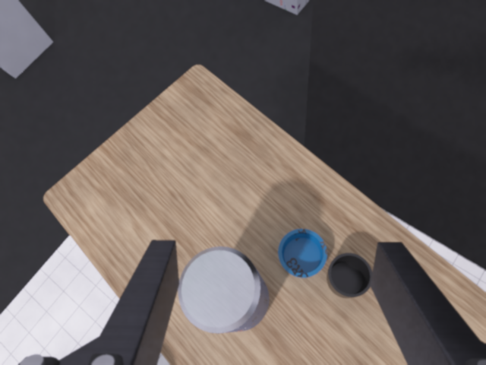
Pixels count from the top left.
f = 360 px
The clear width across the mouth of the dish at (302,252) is 4.3 centimetres.
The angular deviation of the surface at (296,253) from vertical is 90 deg.
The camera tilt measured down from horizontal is 67 deg.
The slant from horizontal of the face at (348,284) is 0 deg.
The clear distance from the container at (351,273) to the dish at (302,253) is 0.5 centimetres.
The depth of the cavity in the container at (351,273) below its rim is 3.3 centimetres.
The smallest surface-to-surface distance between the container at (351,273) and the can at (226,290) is 6.2 centimetres.
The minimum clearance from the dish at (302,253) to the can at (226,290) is 2.5 centimetres.
